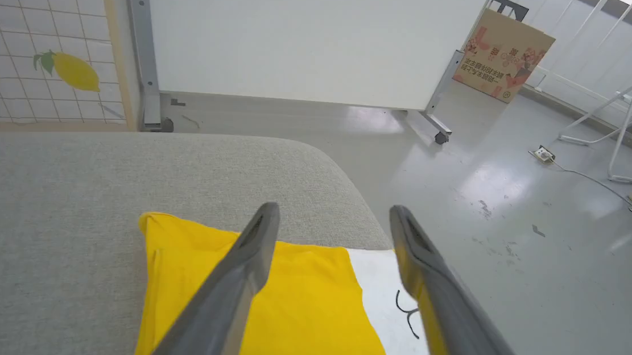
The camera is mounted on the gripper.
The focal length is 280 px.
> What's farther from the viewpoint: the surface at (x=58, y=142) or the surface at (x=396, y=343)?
surface at (x=58, y=142)
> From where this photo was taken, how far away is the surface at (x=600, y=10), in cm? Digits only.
201.9
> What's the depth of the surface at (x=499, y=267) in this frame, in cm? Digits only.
83.4
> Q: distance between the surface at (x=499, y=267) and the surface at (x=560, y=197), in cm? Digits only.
71.5
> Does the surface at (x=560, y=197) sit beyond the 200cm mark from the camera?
no
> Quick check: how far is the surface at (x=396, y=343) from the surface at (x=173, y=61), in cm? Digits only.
94.9
